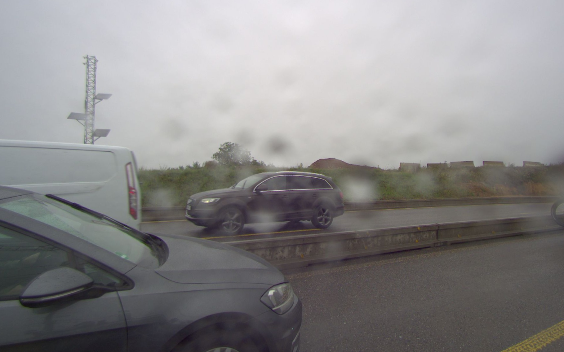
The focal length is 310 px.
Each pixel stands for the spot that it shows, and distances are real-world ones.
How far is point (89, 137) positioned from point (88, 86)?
0.72 meters

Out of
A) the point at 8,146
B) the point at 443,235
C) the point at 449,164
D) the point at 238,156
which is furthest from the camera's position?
the point at 238,156

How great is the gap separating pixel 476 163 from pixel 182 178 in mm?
45787

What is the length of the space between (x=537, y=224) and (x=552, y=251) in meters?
0.64

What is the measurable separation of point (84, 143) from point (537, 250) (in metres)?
9.58

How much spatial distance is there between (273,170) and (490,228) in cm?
1725

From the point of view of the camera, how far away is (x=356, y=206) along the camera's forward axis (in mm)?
10186

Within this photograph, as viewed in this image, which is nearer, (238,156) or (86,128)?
(86,128)

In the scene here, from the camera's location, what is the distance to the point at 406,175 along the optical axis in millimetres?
29977

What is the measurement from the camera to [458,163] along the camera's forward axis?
4019 centimetres

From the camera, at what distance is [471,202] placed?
63.3ft

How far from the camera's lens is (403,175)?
29.7 meters

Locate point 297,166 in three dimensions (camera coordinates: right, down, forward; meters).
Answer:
(1.32, -0.76, 25.69)

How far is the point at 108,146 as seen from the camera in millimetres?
4725

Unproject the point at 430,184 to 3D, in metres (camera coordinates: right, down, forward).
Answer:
(14.26, 0.83, 29.01)

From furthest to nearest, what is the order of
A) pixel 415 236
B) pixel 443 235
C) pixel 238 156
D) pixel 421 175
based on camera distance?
pixel 238 156 → pixel 421 175 → pixel 443 235 → pixel 415 236

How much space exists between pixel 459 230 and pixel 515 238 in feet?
4.63

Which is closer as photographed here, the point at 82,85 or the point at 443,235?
the point at 82,85

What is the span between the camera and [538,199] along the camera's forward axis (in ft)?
23.8

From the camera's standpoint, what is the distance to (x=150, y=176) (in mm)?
4953

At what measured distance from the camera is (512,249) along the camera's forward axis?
741 cm

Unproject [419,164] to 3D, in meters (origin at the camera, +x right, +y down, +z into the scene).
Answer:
(16.22, -1.26, 35.60)

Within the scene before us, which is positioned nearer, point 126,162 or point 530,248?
point 126,162
